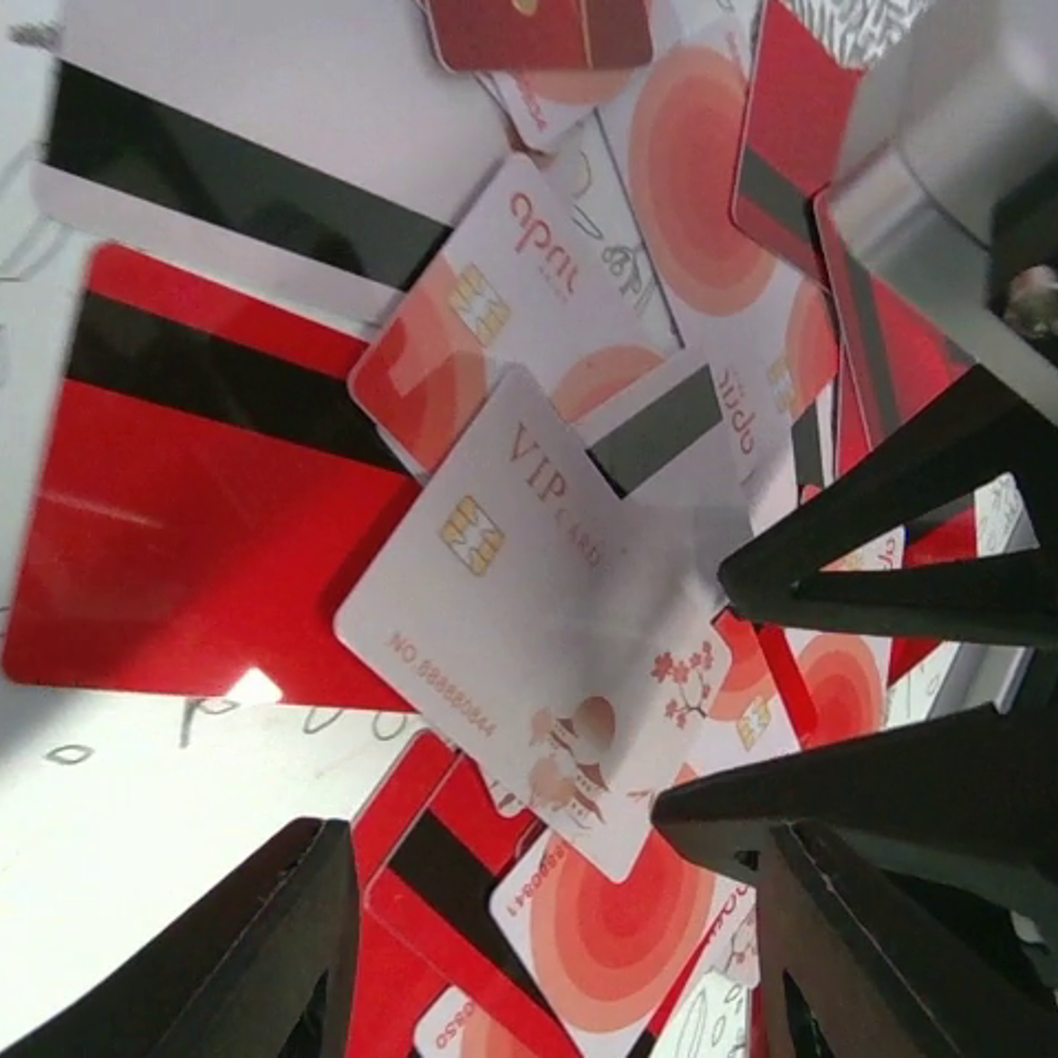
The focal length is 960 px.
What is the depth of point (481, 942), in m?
0.163
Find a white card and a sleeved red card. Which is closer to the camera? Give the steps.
White card: at (523, 616), depth ≈ 16.5 cm
Sleeved red card: at (225, 494), depth ≈ 12.8 cm
Comparison: 12.8 < 16.5
Answer: sleeved red card
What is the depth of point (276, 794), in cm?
13.6
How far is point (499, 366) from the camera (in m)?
0.158
